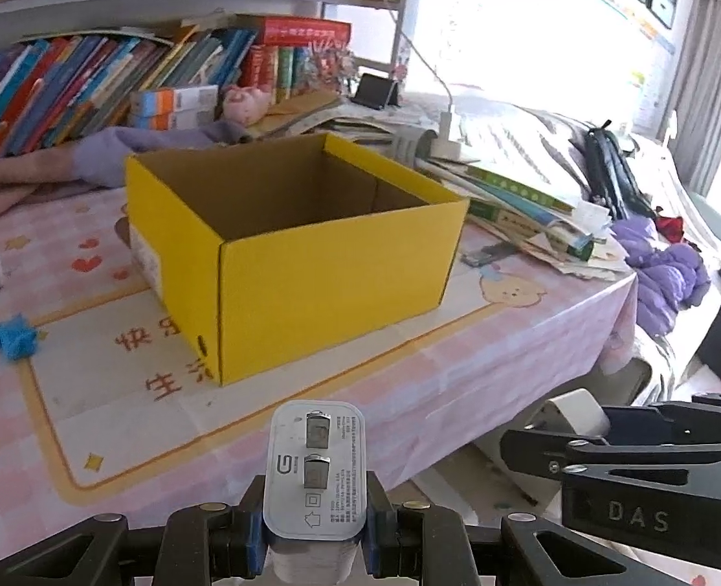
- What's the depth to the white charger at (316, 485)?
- 10.9 centimetres.
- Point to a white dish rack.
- I don't see the white dish rack anywhere in the frame.
